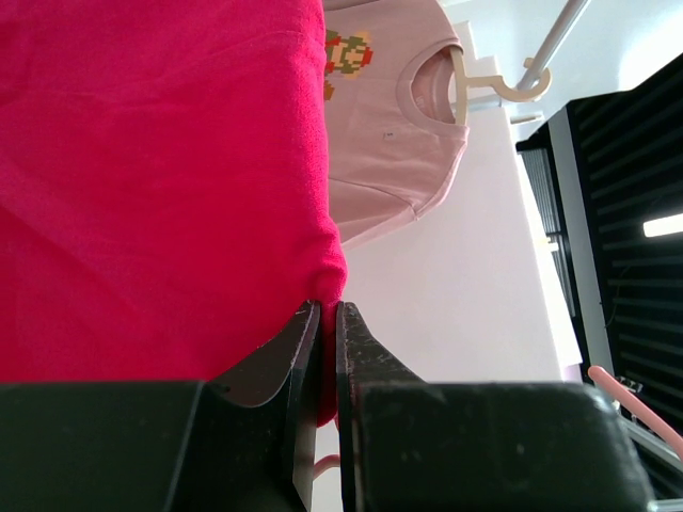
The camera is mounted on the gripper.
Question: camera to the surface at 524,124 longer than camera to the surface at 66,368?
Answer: yes

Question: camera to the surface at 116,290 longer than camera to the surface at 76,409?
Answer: yes

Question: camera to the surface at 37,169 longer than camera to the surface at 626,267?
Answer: no

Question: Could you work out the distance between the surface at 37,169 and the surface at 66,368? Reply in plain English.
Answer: In the real scene, the surface at 37,169 and the surface at 66,368 are separated by 85 millimetres, point to point.

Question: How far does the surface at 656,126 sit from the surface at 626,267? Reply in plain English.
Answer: The actual distance between the surface at 626,267 and the surface at 656,126 is close to 1065 millimetres.

